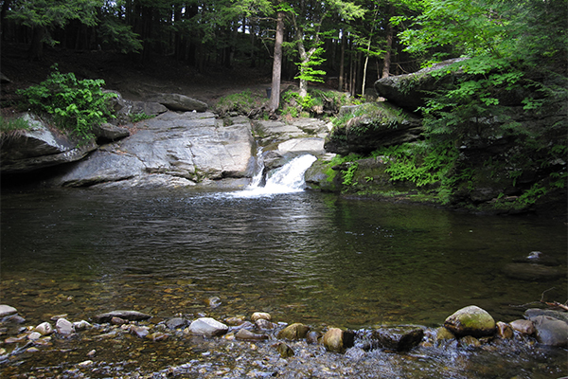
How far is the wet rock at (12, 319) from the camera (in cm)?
315.0
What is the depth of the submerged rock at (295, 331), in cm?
302.1
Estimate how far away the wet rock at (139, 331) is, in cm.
301.0
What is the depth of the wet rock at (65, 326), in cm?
299.3
